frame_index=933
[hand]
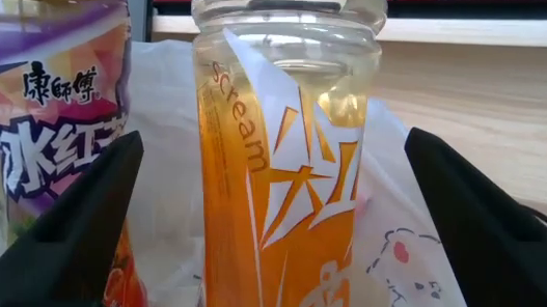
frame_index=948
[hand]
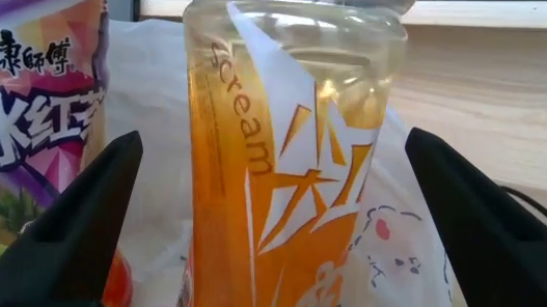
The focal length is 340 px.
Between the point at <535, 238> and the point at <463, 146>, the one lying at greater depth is the point at <463, 146>.
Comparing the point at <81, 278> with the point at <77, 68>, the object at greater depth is the point at <77, 68>.
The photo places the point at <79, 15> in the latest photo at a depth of 4.5 inches.
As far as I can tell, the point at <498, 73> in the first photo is 14.6 inches from the camera.
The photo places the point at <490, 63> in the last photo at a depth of 14.6 inches.
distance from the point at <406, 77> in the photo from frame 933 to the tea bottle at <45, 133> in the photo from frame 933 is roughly 15.0 inches
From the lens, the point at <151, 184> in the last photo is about 10.3 inches away.
